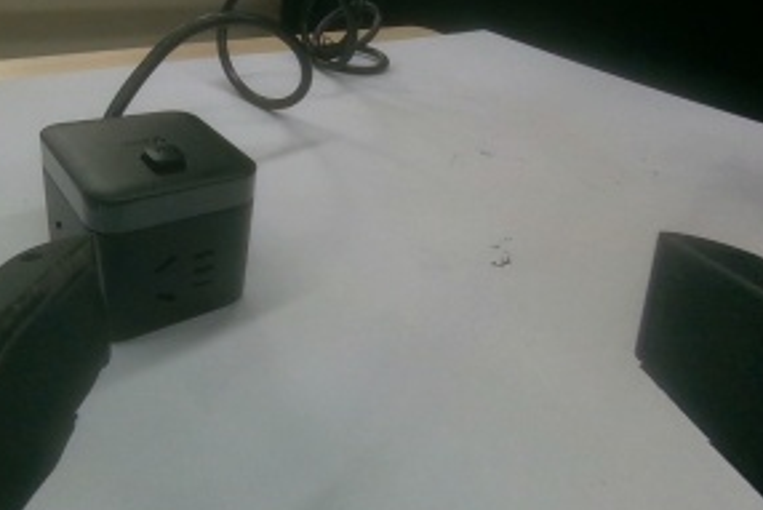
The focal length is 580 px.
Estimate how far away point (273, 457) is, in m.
0.170
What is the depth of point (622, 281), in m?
0.280
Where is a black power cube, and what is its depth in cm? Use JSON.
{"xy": [148, 177], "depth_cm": 18.1}
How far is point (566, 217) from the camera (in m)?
0.327
